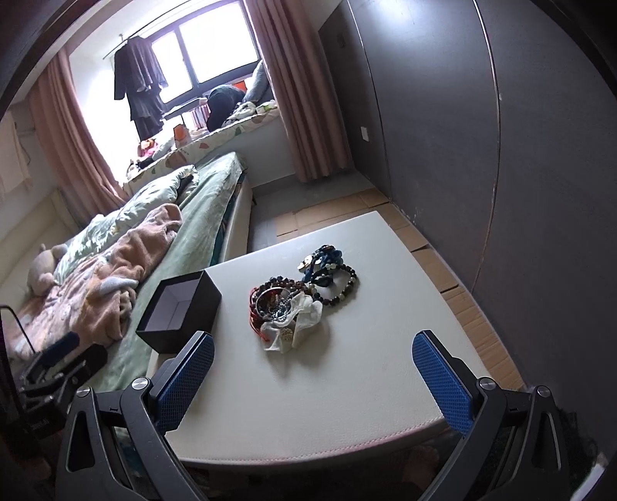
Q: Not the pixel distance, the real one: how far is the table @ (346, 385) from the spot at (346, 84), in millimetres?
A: 1555
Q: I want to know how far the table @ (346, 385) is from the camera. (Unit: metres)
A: 0.217
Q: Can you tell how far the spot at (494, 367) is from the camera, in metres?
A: 0.492
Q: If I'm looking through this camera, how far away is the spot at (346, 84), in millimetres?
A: 1143
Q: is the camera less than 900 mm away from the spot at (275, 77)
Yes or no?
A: No.
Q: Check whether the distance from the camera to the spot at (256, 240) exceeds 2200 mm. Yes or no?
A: No.
